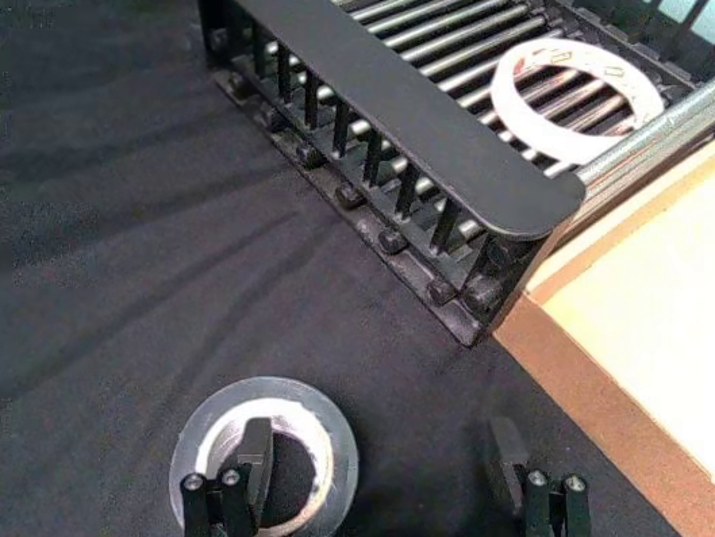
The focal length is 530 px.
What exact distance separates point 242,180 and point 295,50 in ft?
0.298

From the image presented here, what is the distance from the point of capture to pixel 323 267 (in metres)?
0.241

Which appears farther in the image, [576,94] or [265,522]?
[576,94]

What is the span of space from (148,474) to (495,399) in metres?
0.133

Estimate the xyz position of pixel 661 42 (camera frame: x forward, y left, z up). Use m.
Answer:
(0.325, -0.187, 0.139)

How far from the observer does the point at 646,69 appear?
1.080 ft

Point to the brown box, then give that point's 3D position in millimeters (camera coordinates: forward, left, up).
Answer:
(683, 294), at (249, -154, -12)

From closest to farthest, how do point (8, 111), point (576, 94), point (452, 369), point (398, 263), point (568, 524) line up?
point (568, 524) < point (452, 369) < point (398, 263) < point (8, 111) < point (576, 94)

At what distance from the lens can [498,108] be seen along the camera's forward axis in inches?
11.27

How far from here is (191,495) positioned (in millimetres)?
149

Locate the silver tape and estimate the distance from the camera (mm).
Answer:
(334, 432), 174 mm

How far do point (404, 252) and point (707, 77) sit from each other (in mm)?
228

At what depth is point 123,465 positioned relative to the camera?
0.186 meters

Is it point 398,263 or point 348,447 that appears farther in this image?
point 398,263

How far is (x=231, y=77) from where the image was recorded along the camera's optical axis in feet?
0.966

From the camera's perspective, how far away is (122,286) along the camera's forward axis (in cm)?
22.7

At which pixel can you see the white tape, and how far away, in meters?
(575,92), 0.310 meters

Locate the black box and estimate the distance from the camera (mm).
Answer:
[372, 84], 180 mm

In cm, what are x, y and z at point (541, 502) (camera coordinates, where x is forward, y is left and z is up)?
(14.8, -5.2, -6.6)

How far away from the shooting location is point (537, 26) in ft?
1.145

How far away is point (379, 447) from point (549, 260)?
0.097 meters
